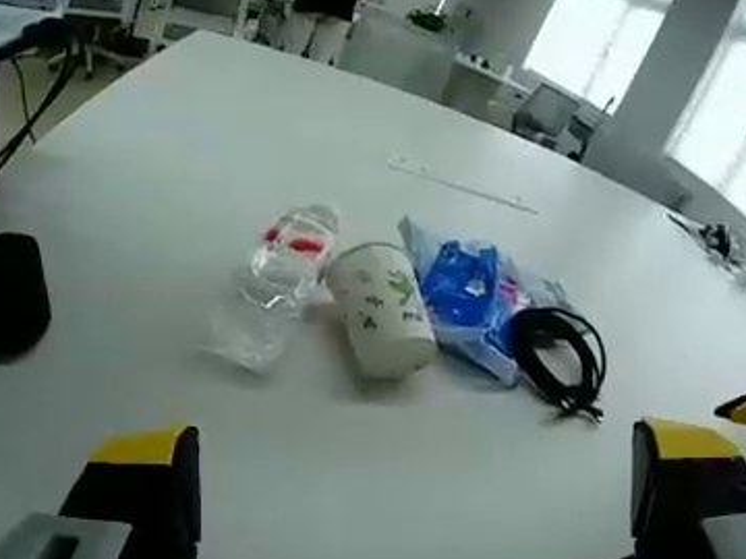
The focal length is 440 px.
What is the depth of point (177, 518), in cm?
6.4
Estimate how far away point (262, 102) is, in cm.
66.3
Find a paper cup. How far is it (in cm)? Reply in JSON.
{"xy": [371, 278], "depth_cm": 29.7}
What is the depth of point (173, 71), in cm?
62.8
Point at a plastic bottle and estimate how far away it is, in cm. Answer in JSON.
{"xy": [251, 326], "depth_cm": 26.2}
